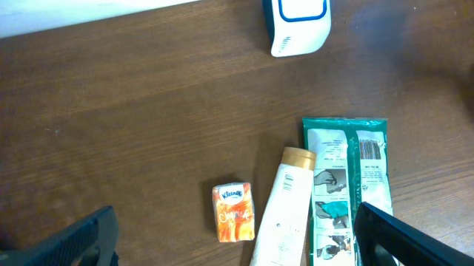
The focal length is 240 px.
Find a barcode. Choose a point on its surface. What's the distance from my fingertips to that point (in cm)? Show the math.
Where the fingertips would meet: pixel (235, 218), depth ≈ 9.5 cm
Barcode: pixel (369, 145), depth ≈ 37.8 cm
Forward = object depth - fingertip depth = 37.8 - 9.5 = 28.3 cm
Right of the fingertips ≈ 20.8 cm
Down from the fingertips ≈ -1.5 cm
Distance = sqrt(forward^2 + right^2 + down^2) = sqrt(28.3^2 + 20.8^2 + (-1.5)^2) = 35.2 cm
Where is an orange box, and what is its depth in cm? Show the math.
Pixel: (232, 199)
Opposite edges: (230, 183), (238, 241)
Size in pixels = sqrt((238 - 230)^2 + (241 - 183)^2) = 59 px
Actual size ≈ 7.9 cm
Depth = focal length * actual size / size in pixels = 240 * 7.9 / 59 = 32.1 cm
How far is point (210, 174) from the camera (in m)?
0.365
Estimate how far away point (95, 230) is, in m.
0.080
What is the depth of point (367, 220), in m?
0.086
